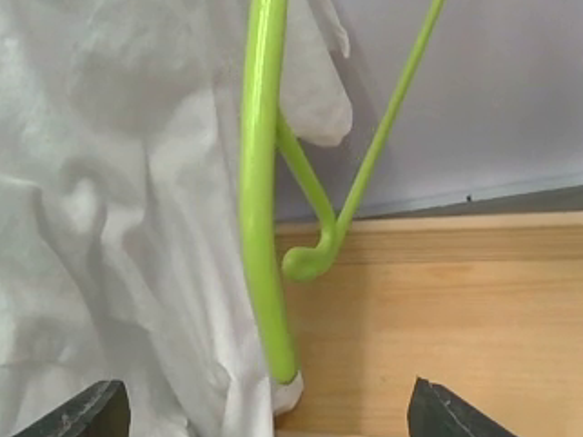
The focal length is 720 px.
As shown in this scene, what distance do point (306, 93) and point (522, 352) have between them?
0.917 ft

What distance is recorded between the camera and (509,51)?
64.6 centimetres

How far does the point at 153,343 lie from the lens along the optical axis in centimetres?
34.9

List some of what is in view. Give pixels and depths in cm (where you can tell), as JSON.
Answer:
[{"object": "white shirt", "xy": [51, 233], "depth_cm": 27.8}, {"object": "green hanger", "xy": [266, 142]}]

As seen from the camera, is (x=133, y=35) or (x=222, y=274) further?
(x=222, y=274)

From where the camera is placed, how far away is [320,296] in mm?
701

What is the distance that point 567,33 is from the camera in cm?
62.8

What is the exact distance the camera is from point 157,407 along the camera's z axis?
14.19 inches

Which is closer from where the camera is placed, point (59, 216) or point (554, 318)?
point (59, 216)

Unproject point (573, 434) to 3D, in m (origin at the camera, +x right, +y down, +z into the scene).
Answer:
(0.216, 0.165, 0.531)

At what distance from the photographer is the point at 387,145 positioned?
73.5 cm

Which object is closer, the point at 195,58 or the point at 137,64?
the point at 137,64

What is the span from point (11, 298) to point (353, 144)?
20.47 inches

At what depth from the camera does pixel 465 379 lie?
592mm

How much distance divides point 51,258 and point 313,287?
454 millimetres

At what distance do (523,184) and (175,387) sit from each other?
1.614 feet

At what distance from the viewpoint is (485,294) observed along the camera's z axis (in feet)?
2.120

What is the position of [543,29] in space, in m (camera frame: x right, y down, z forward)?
(0.213, -0.157, 0.629)
